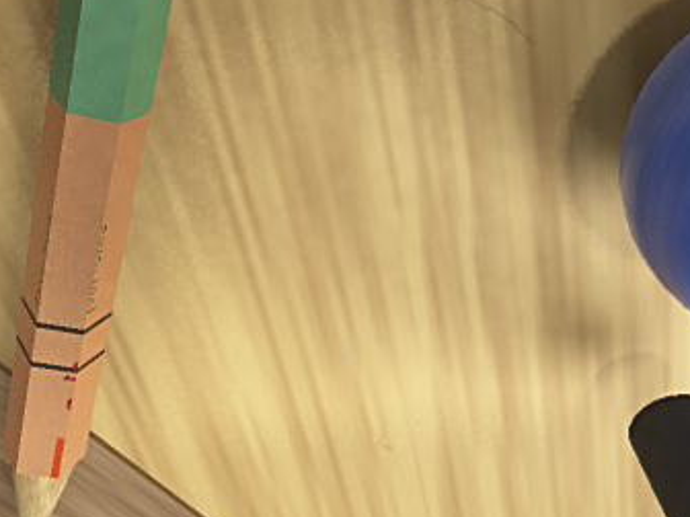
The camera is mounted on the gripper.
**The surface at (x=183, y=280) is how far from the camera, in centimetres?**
10.8

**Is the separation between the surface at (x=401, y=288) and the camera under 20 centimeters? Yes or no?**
yes

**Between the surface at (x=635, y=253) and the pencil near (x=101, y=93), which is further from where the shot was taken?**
surface at (x=635, y=253)

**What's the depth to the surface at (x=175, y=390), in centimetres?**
11.7

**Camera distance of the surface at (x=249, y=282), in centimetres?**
10.9

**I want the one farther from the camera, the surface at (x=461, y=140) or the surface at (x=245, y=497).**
surface at (x=245, y=497)

